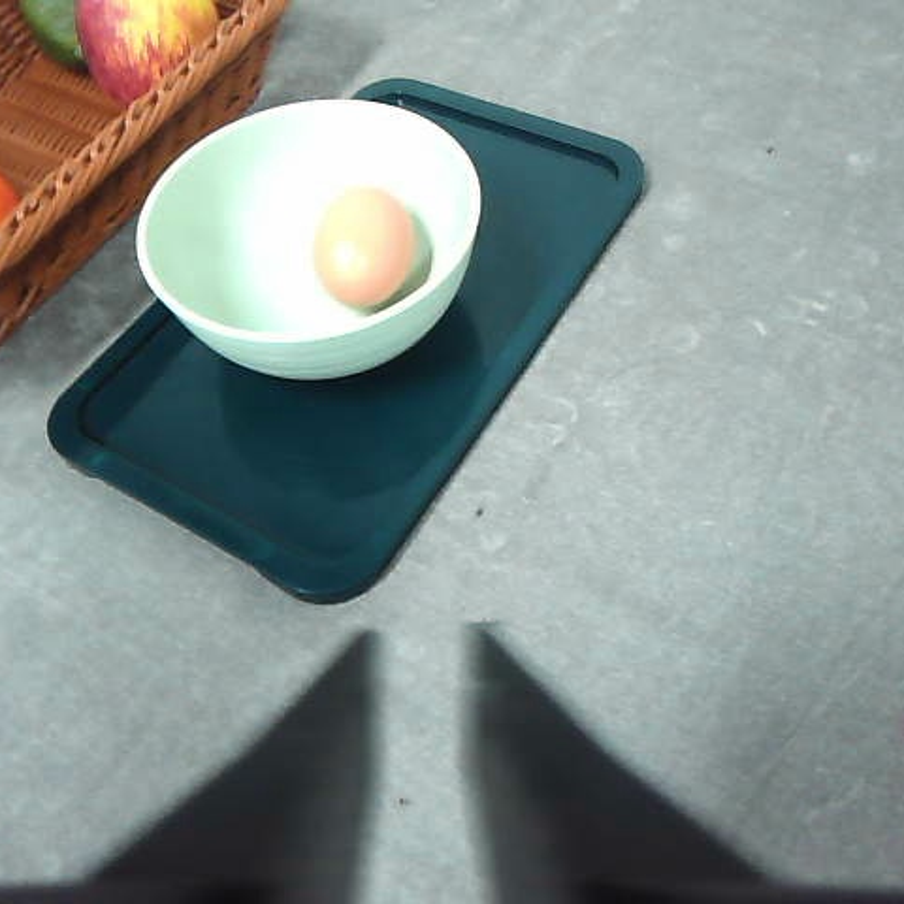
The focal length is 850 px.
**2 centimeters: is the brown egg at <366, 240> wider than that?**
yep

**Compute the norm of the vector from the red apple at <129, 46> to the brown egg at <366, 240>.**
Somewhere around 17 centimeters.

